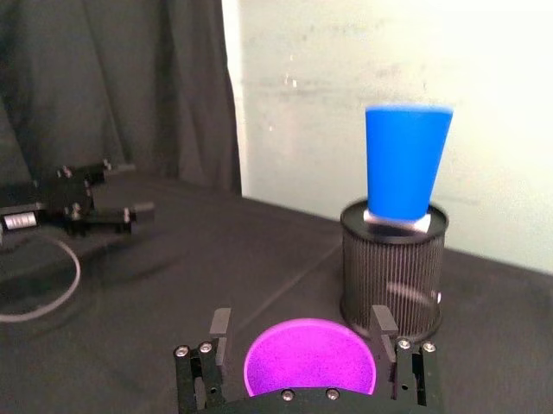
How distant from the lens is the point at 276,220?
52.8 cm

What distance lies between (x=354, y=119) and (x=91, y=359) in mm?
664

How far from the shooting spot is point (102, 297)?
36.1 cm

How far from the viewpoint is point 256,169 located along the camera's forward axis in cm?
100.2

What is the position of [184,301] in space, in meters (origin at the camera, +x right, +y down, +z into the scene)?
(-0.093, 0.096, 0.348)

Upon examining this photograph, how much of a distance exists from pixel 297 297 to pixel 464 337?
0.494ft

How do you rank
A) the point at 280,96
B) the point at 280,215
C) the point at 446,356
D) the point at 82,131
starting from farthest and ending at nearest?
the point at 280,96
the point at 82,131
the point at 280,215
the point at 446,356

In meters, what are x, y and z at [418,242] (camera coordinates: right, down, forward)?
(0.101, 0.025, 0.240)

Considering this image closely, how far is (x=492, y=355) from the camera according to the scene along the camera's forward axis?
262 millimetres

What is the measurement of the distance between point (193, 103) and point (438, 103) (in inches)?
22.68

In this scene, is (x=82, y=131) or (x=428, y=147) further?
(x=82, y=131)

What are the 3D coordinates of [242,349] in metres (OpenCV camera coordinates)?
(-0.028, 0.119, 0.283)

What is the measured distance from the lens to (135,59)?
2.484 feet

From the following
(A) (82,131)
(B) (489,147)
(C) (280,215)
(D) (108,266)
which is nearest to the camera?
(D) (108,266)

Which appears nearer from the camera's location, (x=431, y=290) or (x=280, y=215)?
(x=431, y=290)

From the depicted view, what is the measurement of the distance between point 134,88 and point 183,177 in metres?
0.25

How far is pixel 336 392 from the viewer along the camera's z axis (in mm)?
102

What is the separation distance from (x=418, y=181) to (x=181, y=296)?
0.844 ft

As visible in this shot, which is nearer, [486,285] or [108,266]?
[486,285]

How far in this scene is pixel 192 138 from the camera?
90.2cm

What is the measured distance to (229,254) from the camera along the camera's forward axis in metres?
0.44

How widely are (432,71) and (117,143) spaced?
0.69 m

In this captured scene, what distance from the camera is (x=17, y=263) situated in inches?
17.22
